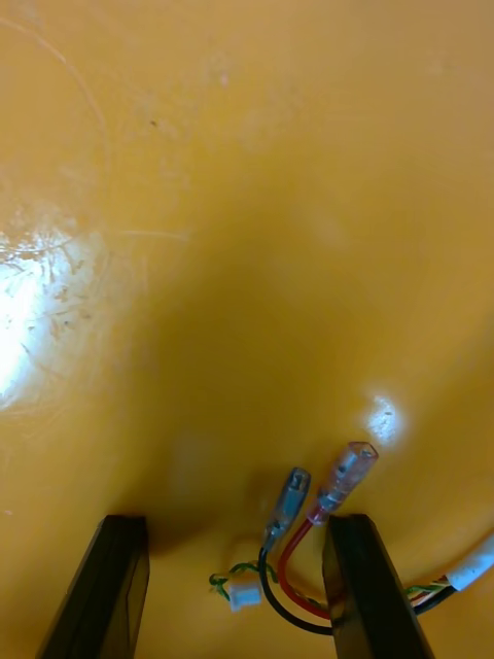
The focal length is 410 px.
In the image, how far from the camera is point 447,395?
0.262ft

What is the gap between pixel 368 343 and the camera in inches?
2.92

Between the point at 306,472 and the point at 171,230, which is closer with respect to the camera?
the point at 171,230

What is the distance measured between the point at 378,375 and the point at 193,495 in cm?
4.8

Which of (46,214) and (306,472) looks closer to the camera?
(46,214)

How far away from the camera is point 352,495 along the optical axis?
0.09 metres

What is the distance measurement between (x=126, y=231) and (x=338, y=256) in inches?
1.36

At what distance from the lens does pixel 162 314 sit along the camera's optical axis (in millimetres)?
71

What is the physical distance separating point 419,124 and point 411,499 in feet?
0.26

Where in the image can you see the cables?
(283,564)

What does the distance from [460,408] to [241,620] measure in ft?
0.28

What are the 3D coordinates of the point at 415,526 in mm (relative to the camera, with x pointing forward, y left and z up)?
(97, -43, -48)

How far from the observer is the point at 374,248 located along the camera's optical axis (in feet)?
0.22

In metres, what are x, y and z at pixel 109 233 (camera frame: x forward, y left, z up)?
(0.064, 0.020, 0.015)

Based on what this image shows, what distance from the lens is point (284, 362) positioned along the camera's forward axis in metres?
0.08

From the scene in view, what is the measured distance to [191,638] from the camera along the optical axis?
117mm

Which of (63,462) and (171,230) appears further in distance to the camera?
(63,462)

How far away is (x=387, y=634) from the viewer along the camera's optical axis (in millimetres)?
69
